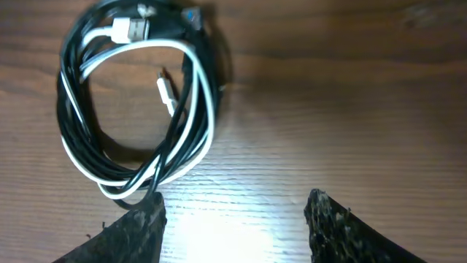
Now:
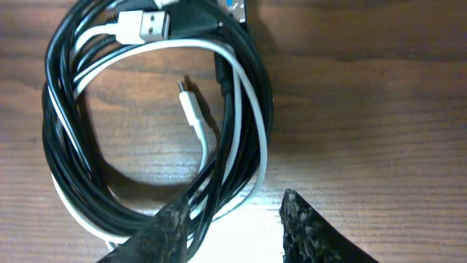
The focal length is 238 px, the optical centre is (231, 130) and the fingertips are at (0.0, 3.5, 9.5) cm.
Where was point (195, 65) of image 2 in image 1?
[170, 59]
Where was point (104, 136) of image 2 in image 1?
[102, 112]
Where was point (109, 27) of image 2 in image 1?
[106, 30]
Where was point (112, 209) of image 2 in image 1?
[105, 164]
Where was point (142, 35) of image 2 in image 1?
[129, 37]
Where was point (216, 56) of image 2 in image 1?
[182, 53]
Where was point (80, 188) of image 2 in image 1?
[84, 150]
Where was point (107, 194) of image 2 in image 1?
[103, 155]
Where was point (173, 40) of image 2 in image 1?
[151, 41]
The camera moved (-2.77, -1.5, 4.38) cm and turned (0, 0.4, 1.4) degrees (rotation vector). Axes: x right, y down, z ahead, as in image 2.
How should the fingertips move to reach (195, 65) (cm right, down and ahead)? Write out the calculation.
Same point in image 1: (170, 59)
Lens distortion: small
Corrected for the turn = (170, 59) rotated by (0, -0.4, -1.4) degrees = (167, 60)
Parallax in x = 167 - 195 = -28 px
Pixels from centre = 167 - 231 = -64 px
Depth = (focal length · move right - pixels from centre · move ahead) / parallax = (238 · (-2.77) - (-64) · 4.38) / (-28) = (-659.26 - (-280.32)) / (-28) = -378.94 / (-28) = 13.5 cm
Right of the camera = (x - centre x) · depth / focal length = (195 - 231) · 13.5 / 238 = -2.0 cm
Down from the camera = (y - centre y) · depth / focal length = (65 - 130) · 13.5 / 238 = -3.7 cm
From the fingertips = (right, down, depth) - fingertips = (-2.0, -3.7, 13.5) - (0.0, 3.5, 9.5) = (-2.0, -7.2, 4.0) cm
Between the fingers? no
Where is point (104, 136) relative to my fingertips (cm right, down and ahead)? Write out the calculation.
Same point in image 1: (102, 112)
Lens distortion: small
Corrected for the turn = (102, 112) rotated by (0, -0.4, -1.4) degrees = (99, 115)
Parallax in y = 115 - 136 = -21 px
Pixels from centre = 115 - 130 = -15 px
Depth = (focal length · move down - pixels from centre · move ahead) / parallax = (238 · (-1.5) - (-15) · 4.38) / (-21) = (-357 - (-65.7)) / (-21) = -291.3 / (-21) = 13.9 cm
Right of the camera = (x - centre x) · depth / focal length = (104 - 231) · 13.9 / 238 = -7.4 cm
Down from the camera = (y - centre y) · depth / focal length = (136 - 130) · 13.9 / 238 = 0.4 cm
From the fingertips = (right, down, depth) - fingertips = (-7.4, 0.4, 13.9) - (0.0, 3.5, 9.5) = (-7.4, -3.1, 4.4) cm
Between the fingers? no
